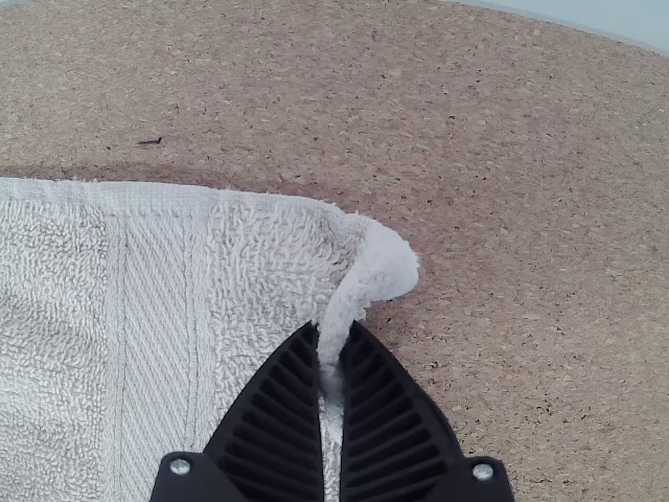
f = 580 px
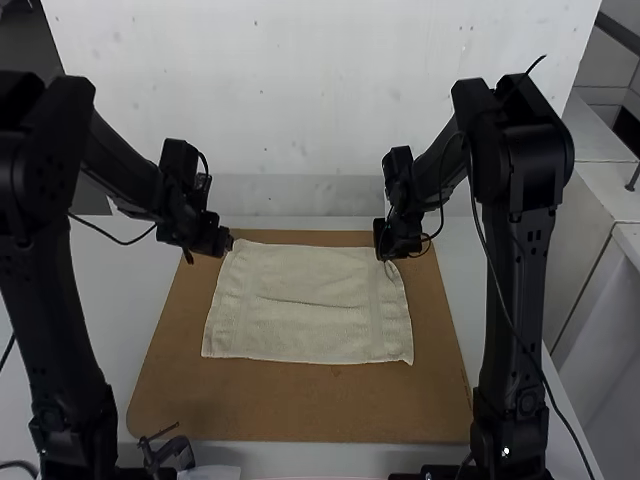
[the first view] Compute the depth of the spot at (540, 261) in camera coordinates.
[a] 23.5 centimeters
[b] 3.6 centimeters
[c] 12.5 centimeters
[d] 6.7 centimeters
c
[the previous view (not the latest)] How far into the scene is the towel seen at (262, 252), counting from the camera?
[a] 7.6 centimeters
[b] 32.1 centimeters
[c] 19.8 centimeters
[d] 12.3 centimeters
d
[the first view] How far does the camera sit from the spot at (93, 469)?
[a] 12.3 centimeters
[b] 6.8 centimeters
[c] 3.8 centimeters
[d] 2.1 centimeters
a
